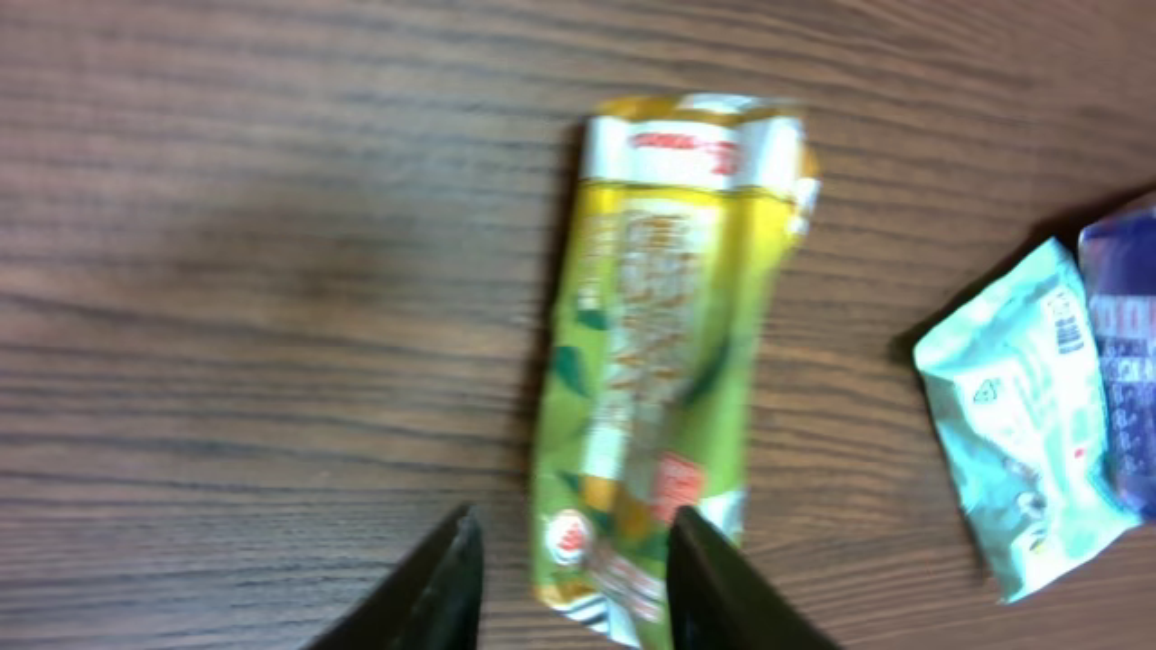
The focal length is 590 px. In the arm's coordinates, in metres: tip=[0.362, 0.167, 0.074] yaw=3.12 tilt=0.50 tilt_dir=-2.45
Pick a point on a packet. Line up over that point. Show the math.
Packet: at (699, 186)
Spot straight below the gripper: (468, 417)
Gap right in the image ~ 0.052 m
Gap up in the image ~ 0.063 m
Image right, in the arm's axes = (cos(yaw), sin(yaw)) = (cos(3.12), sin(3.12)) = (-1.000, 0.022)
Image up, in the arm's axes = (-sin(yaw), cos(yaw)) = (-0.022, -1.000)
Move = gap right * image right + gap up * image up = 0.052 * (-1.000, 0.022) + 0.063 * (-0.022, -1.000) = (-0.053, -0.062) m
New position = tip + move = (0.362, 0.167) + (-0.053, -0.062) = (0.309, 0.105) m
Length of the move = sqrt((-0.053)**2 + (-0.062)**2) = 0.082 m
Already lined up (within 0.02 m)? 0.082 >= 0.02, so no
